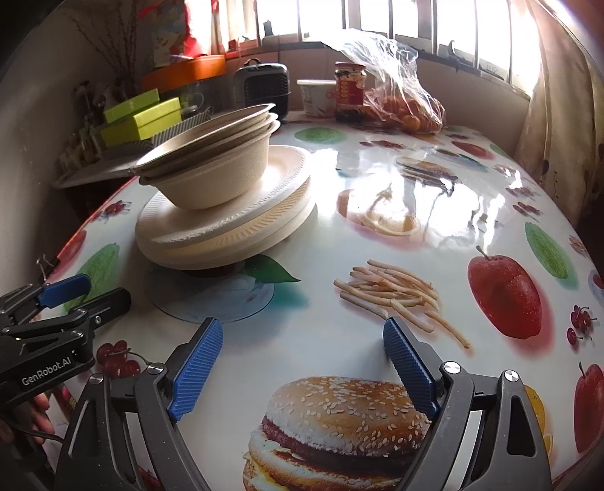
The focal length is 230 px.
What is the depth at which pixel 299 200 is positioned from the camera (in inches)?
6.28

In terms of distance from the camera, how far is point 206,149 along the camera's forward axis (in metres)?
0.121

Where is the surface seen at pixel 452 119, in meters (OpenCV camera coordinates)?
(0.463, -0.422, 0.509)

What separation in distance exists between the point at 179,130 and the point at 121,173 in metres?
0.181

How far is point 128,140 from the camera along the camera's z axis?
0.420 m

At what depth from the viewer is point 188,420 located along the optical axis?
85mm

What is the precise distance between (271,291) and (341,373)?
0.065 meters

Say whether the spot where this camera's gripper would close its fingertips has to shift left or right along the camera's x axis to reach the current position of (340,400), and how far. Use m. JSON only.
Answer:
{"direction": "right", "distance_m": 0.017}

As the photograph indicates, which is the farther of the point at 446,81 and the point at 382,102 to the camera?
the point at 446,81

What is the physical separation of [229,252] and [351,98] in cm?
42.1

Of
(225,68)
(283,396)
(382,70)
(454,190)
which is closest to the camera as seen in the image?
(283,396)

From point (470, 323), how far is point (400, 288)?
54 millimetres

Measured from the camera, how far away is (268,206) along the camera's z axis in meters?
0.141

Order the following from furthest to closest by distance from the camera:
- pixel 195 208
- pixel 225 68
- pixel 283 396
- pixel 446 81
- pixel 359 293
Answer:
pixel 225 68
pixel 446 81
pixel 195 208
pixel 359 293
pixel 283 396

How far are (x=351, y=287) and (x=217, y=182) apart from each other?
11.3 centimetres

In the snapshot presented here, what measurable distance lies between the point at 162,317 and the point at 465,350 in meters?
0.189

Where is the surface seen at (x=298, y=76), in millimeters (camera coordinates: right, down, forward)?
(-10, -573, 577)

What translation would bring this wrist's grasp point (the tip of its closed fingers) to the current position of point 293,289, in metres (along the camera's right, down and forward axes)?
(-0.006, -0.016, 0.012)

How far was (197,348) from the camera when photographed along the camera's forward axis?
0.085 m

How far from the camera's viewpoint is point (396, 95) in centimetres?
37.0

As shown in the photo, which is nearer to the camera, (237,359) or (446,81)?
(237,359)

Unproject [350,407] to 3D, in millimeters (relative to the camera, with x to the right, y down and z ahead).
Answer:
(23, 71, 91)

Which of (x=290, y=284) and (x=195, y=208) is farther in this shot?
(x=195, y=208)

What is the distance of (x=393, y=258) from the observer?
0.155 m

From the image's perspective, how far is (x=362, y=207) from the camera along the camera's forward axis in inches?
7.84

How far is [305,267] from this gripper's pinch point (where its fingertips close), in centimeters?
3.8

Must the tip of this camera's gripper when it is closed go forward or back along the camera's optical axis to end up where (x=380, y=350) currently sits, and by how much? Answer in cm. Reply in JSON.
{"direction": "back", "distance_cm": 1.9}
